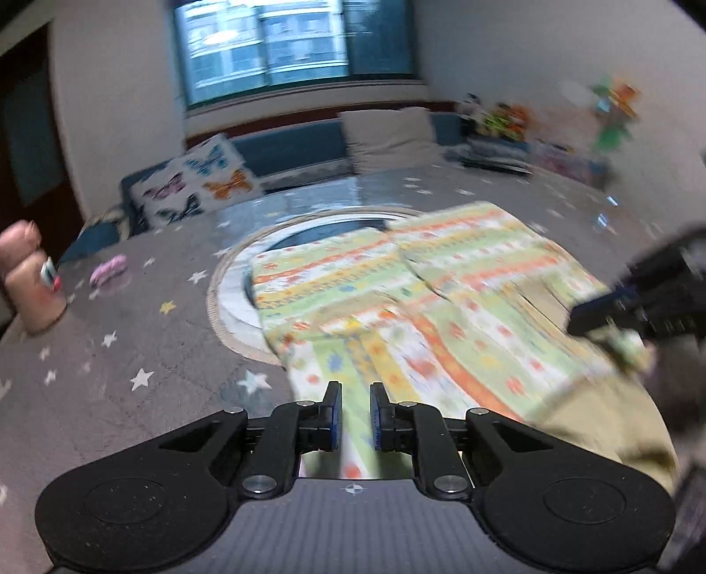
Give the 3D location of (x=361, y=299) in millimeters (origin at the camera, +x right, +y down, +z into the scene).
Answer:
(4, -9, 280)

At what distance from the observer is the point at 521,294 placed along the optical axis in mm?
258

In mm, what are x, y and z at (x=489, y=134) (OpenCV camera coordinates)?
(900, -1184, 1866)

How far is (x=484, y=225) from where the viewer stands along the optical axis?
1.270ft

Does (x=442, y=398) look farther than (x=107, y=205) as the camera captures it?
No

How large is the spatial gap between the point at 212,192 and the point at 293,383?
152.4cm

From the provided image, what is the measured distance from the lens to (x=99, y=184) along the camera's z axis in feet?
4.777

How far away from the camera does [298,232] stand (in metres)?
0.434

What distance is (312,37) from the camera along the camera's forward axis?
78.77 inches

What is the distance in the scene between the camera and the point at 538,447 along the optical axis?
7.2 cm

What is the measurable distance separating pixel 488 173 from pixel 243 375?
64.3 centimetres

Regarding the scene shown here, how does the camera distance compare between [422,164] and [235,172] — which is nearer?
[235,172]

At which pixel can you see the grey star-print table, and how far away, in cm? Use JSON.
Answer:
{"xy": [132, 345], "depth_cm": 26.4}

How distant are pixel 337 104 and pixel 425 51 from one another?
100.6 centimetres

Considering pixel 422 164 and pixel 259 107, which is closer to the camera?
pixel 422 164

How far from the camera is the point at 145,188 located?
1345 millimetres

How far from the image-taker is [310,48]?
2056mm

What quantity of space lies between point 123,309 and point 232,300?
152 millimetres
